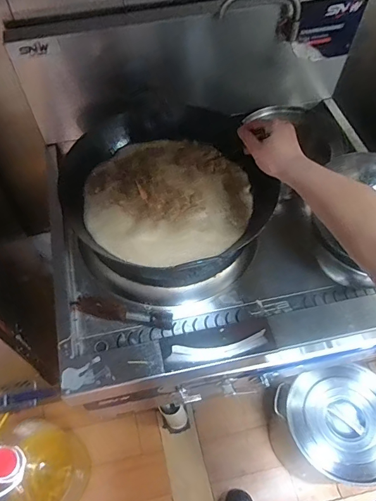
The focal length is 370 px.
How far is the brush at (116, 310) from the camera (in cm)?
87.7
